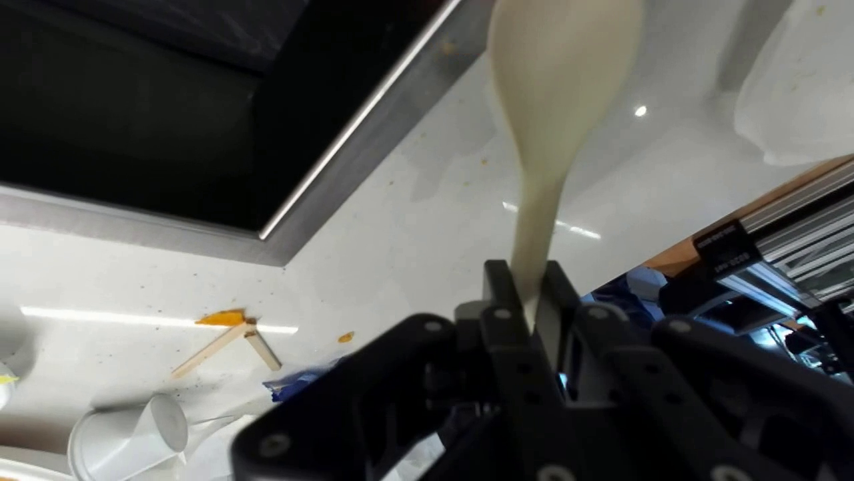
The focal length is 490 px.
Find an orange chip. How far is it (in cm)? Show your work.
Pixel: (223, 317)
Endpoints: (196, 324), (245, 315)
Apparent size = √((245 - 196)² + (324 - 315)²) = 50 px
Real size ≈ 2.3 cm
Distance from the camera = focal length · real size / apparent size = 490 · 2.3 / 50 = 22.5 cm
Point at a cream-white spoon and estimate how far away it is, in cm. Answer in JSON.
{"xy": [560, 73], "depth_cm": 12.9}
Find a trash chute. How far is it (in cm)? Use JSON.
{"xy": [357, 160], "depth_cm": 16.1}
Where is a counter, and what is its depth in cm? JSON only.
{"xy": [387, 280], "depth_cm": 24.0}
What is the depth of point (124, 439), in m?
0.276
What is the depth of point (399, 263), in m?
0.227
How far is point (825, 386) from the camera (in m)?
0.099
